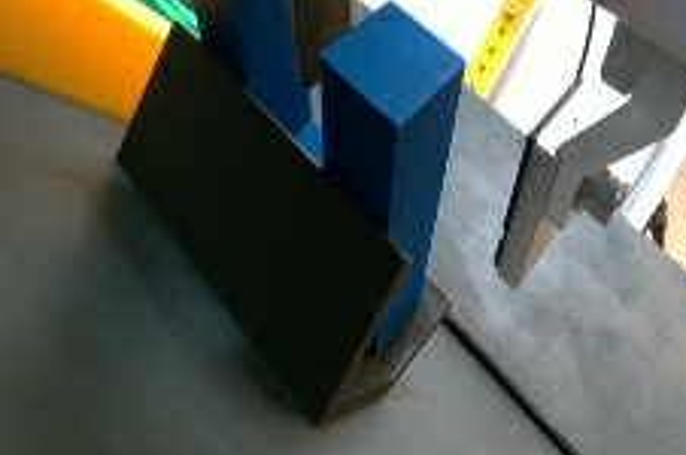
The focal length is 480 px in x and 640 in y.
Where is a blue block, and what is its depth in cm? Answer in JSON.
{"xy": [390, 89], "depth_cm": 12.7}
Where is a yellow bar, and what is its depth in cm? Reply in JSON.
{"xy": [71, 34], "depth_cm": 18.9}
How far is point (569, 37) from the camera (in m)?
0.575
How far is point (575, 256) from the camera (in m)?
0.415
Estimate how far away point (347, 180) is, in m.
0.149
